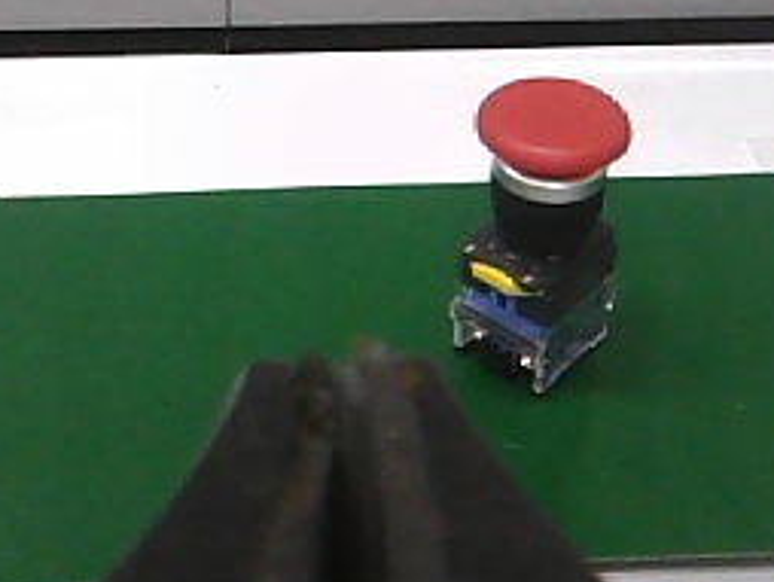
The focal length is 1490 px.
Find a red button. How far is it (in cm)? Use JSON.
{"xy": [546, 123], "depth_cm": 35.1}
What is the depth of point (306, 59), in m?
0.66
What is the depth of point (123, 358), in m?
0.40
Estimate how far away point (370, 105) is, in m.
0.63
